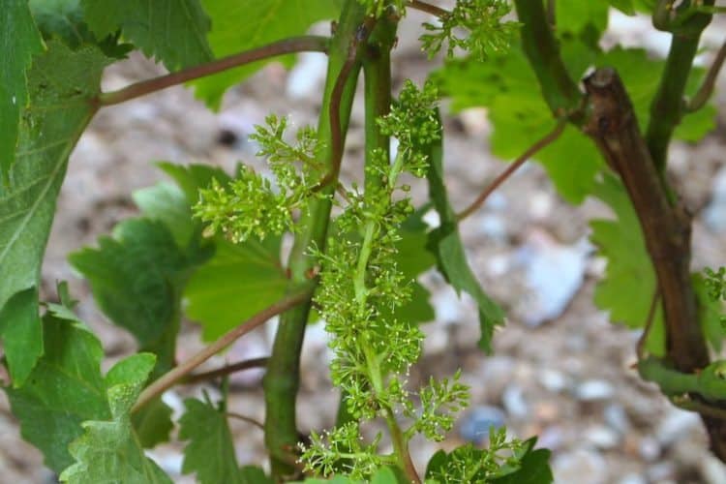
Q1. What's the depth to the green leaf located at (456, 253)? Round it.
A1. 65 cm

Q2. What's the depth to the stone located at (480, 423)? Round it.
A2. 126 cm

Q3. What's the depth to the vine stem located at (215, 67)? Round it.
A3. 60 cm

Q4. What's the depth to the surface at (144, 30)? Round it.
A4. 62 cm

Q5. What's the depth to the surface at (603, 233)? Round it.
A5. 86 cm

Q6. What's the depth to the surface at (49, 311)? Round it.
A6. 62 cm

